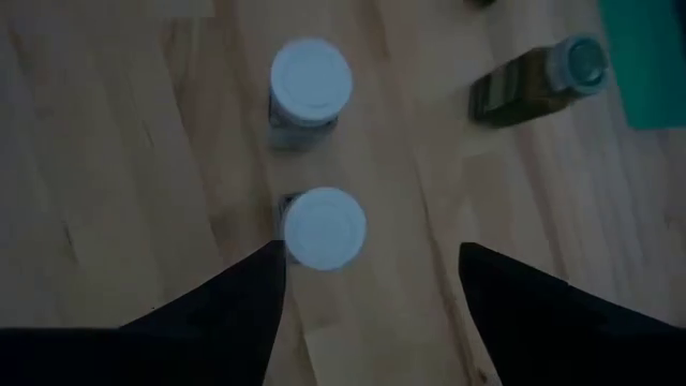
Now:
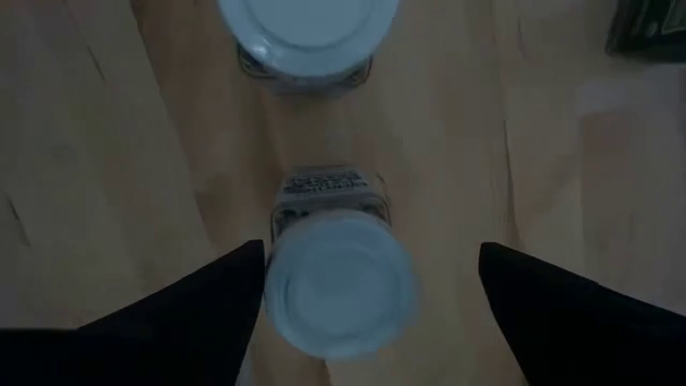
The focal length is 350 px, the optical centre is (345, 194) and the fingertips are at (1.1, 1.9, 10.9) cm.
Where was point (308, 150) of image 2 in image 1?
[290, 185]
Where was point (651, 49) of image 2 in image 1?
[491, 118]
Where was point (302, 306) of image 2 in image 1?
[301, 234]
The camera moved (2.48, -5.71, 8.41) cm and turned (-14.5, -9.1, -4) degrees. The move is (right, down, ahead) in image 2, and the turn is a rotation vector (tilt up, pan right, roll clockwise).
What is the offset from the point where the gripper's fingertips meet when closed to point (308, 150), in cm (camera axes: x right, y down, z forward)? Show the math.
In image 1: (290, 185)
Lens distortion: small
With the camera's turn undone = (290, 185) rotated by (14.5, 9.1, 4) degrees = (349, 92)
Disparity in y = 92 - 150 = -58 px
Pixels from centre = 92 - 194 = -102 px
Depth = (focal length * move down - pixels from centre * move ahead) / disparity = (350 * (-5.71) - (-102) * 8.41) / (-58) = (-1998.5 - (-857.82)) / (-58) = -1140.68 / (-58) = 19.7 cm
Right of the camera = (x - centre x) * depth / focal length = (308 - 345) * 19.7 / 350 = -2.1 cm
Down from the camera = (y - centre y) * depth / focal length = (150 - 194) * 19.7 / 350 = -2.5 cm
Offset = (right, down, depth) - fingertips = (-2.1, -2.5, 19.7) - (1.1, 1.9, 10.9) = (-3.2, -4.4, 8.8) cm
Between the fingers? no
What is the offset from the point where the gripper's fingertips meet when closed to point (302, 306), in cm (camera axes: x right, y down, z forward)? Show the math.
In image 1: (301, 234)
Lens distortion: small
With the camera's turn undone = (301, 234) rotated by (14.5, 9.1, 4) degrees = (357, 144)
Disparity in y = 144 - 306 = -162 px
Pixels from centre = 144 - 194 = -50 px
Depth = (focal length * move down - pixels from centre * move ahead) / disparity = (350 * (-5.71) - (-50) * 8.41) / (-162) = (-1998.5 - (-420.5)) / (-162) = -1578 / (-162) = 9.7 cm
Right of the camera = (x - centre x) * depth / focal length = (302 - 345) * 9.7 / 350 = -1.2 cm
Down from the camera = (y - centre y) * depth / focal length = (306 - 194) * 9.7 / 350 = 3.1 cm
Offset = (right, down, depth) - fingertips = (-1.2, 3.1, 9.7) - (1.1, 1.9, 10.9) = (-2.3, 1.2, -1.2) cm
Between the fingers? maybe
